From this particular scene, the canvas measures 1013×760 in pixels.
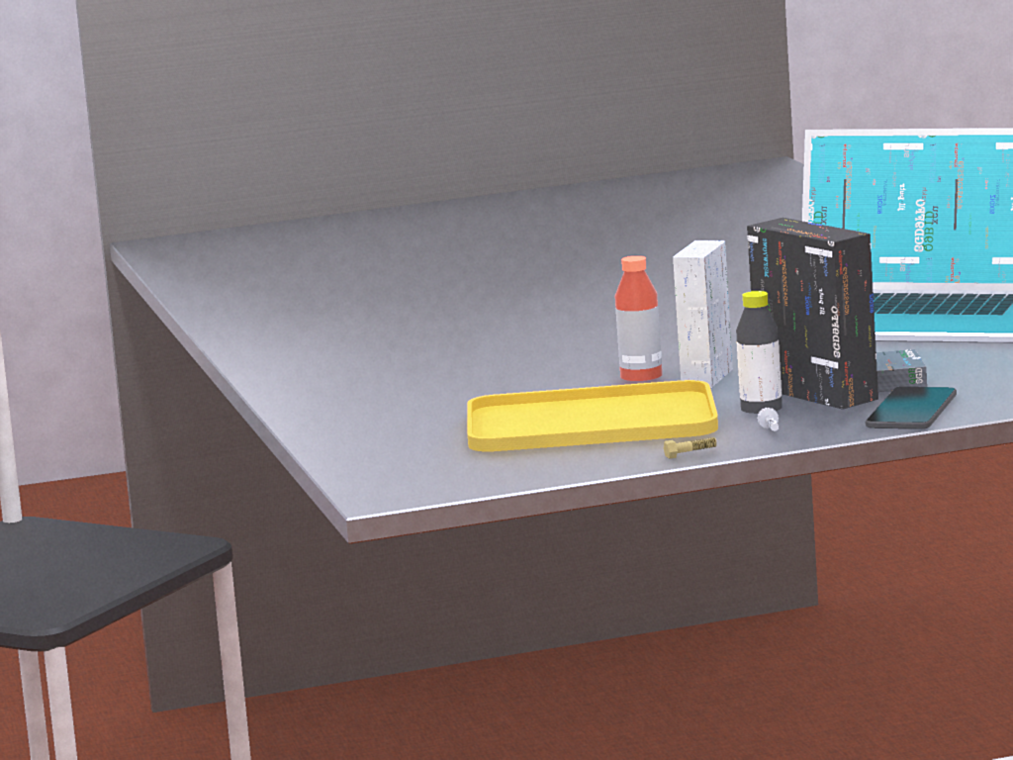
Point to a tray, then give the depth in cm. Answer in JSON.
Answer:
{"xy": [591, 416], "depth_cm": 413.7}

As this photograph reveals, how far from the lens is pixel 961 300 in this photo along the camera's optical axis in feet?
14.863

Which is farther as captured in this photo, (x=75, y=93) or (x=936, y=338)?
(x=75, y=93)

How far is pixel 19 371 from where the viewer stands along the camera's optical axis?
6918mm

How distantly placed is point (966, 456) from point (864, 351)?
2.609 m

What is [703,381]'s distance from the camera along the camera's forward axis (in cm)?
420.5

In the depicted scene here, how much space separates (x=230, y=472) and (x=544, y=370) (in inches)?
49.03

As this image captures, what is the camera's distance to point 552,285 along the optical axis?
4853 mm

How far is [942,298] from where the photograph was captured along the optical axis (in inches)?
178.97

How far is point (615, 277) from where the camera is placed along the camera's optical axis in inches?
191.80

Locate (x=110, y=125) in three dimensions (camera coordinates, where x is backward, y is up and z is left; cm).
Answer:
(-533.7, 39.8, 61.9)

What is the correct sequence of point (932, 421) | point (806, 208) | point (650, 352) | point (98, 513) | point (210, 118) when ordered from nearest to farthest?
1. point (932, 421)
2. point (650, 352)
3. point (806, 208)
4. point (210, 118)
5. point (98, 513)

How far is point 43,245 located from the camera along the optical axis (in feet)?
22.543

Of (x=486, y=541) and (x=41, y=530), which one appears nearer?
(x=41, y=530)

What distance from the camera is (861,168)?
4648mm

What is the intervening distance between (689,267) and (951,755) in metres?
1.234

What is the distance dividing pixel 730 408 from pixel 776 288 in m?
0.156

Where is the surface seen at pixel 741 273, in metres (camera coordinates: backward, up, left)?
(-4.836, 0.150, -0.332)
